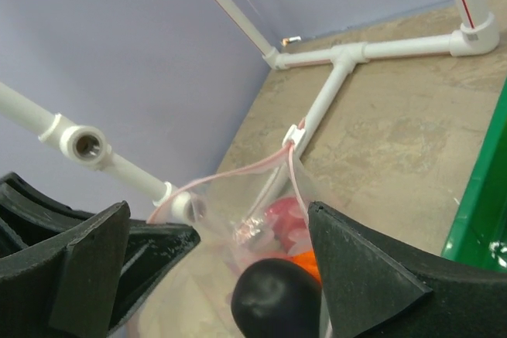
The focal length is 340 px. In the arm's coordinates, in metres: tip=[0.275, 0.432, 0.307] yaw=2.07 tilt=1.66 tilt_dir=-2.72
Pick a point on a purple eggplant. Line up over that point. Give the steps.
Purple eggplant: pixel (274, 299)
Spot straight below the gripper: below the image
Gap right in the image ≈ -0.058 m
Gap up in the image ≈ 0.032 m
Image right, in the arm's axes = (cos(yaw), sin(yaw)) = (cos(2.07), sin(2.07)) = (-0.479, 0.878)
Image up, in the arm's axes = (-sin(yaw), cos(yaw)) = (-0.878, -0.479)
Move = gap right × image right + gap up × image up = -0.058 × (-0.479, 0.878) + 0.032 × (-0.878, -0.479) = (0.000, -0.066) m
Target = tip + move = (0.275, 0.432) + (0.000, -0.066) = (0.275, 0.366) m
Length of the move = √(0.000² + (-0.066)²) = 0.066 m
Already lined up (within 0.02 m)? 0.066 ≥ 0.02, so no
